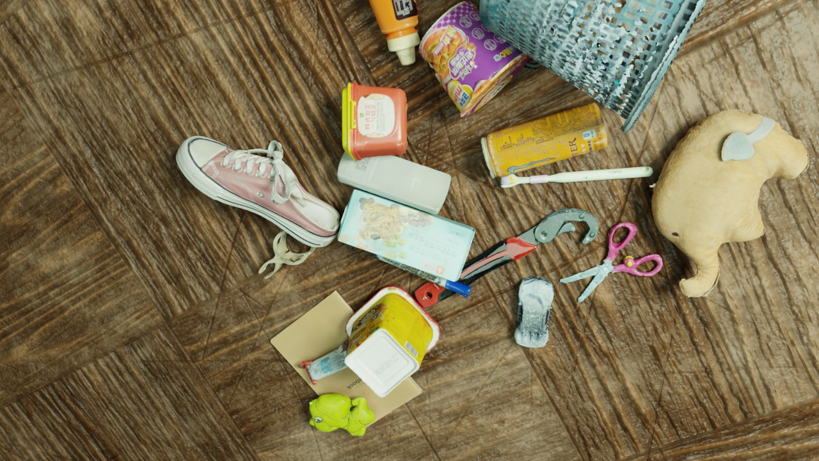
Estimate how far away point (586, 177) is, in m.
0.75
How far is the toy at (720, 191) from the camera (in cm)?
70.7
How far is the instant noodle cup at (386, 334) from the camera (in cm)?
81.8
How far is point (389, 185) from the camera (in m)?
0.78
